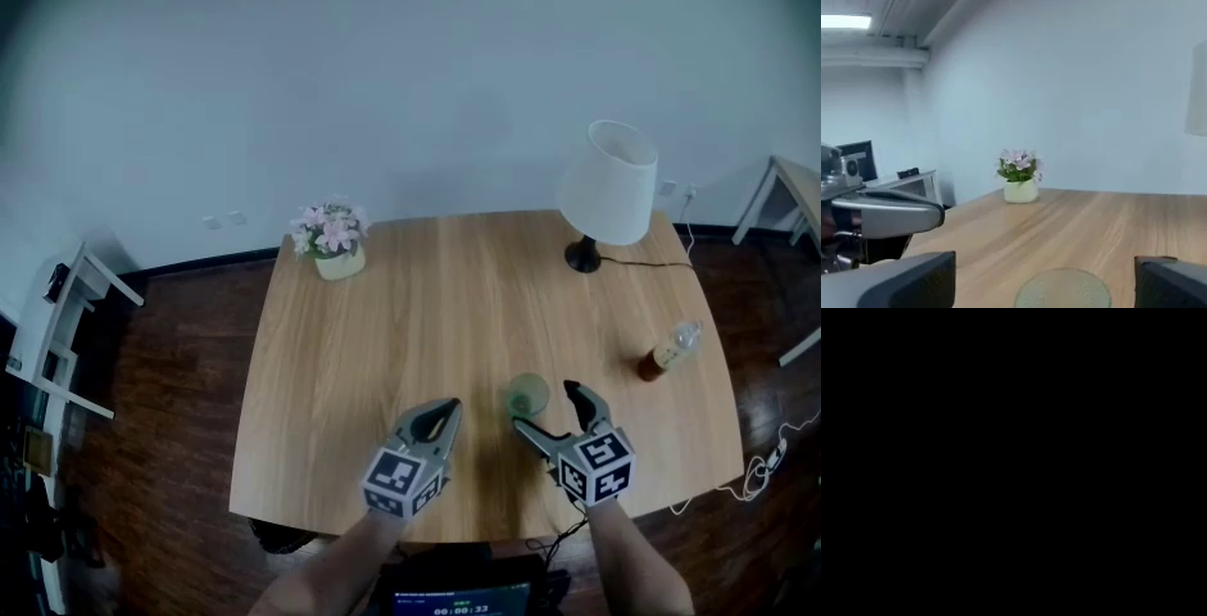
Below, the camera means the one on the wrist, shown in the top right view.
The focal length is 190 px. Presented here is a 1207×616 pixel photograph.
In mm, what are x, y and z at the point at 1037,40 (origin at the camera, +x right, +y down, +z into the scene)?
(144, -802, 1227)

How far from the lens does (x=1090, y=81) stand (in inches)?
40.55

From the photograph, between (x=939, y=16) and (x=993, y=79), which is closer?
(x=993, y=79)

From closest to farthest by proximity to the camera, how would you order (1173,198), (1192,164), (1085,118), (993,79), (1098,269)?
(1098,269)
(1173,198)
(1192,164)
(1085,118)
(993,79)

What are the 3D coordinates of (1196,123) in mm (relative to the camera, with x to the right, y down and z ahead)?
(295, -56, 225)

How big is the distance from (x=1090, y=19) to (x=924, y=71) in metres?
2.42

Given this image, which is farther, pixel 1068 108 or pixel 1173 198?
pixel 1068 108

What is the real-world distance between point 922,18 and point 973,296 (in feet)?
10.28

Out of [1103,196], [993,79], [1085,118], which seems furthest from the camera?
[993,79]

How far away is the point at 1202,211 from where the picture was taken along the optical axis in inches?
11.80

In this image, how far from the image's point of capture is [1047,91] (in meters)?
1.26

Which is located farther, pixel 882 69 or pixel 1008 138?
pixel 882 69

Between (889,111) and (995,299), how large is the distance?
11.006 ft

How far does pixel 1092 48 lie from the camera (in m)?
0.97

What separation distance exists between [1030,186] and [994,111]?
3.822 ft

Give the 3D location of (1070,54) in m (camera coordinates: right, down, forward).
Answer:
(0.334, -0.632, 1.083)

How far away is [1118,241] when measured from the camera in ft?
1.00

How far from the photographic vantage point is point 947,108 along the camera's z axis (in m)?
2.24

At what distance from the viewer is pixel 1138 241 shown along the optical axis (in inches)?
11.23

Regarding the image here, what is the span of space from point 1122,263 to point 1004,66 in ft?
5.09

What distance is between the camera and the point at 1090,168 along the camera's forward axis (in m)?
1.15

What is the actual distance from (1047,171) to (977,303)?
3.974 ft

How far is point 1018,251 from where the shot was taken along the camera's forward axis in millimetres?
356
